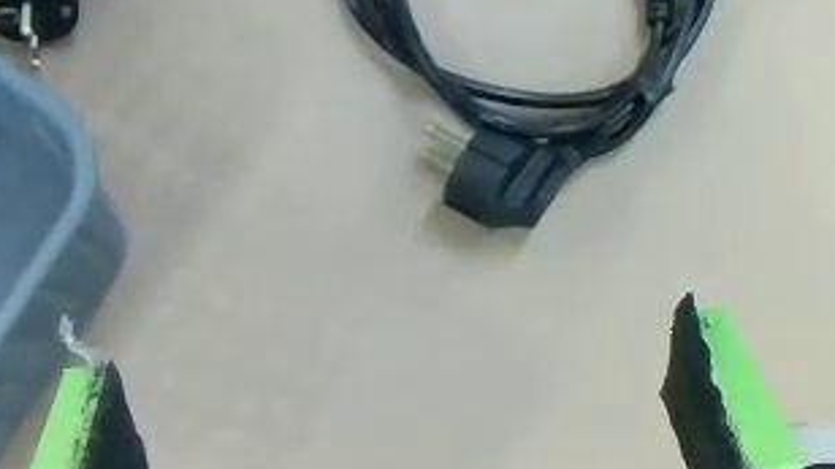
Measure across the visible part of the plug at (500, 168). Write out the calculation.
Actual size ~ 3.4 cm
Opposite edges: (488, 226), (507, 136)
Size in pixels = sqrt((507 - 488)**2 + (226 - 136)**2) = 92 px
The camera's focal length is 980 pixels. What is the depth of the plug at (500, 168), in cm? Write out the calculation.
Depth = focal length * actual size / size in pixels = 980 * 3.4 / 92 = 36.2 cm
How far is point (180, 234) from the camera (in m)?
0.372
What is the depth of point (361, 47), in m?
0.400
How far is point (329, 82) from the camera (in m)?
0.395
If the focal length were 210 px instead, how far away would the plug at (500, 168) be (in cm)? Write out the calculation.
Depth = focal length * actual size / size in pixels = 210 * 3.4 / 92 = 7.8 cm
